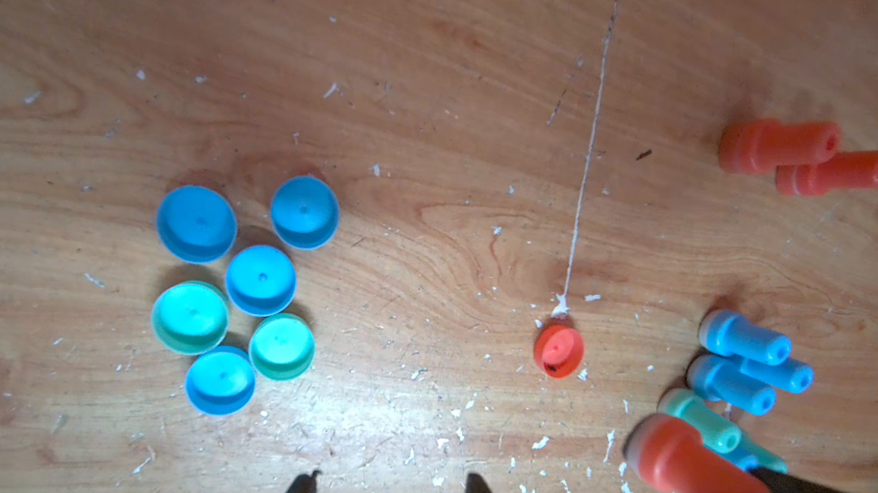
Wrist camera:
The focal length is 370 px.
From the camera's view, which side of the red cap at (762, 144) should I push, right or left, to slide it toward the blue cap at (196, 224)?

right

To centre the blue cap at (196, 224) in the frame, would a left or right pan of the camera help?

left

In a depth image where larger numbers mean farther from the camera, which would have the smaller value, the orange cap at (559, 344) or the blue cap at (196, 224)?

the blue cap

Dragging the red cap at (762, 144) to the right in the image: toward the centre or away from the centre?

away from the centre

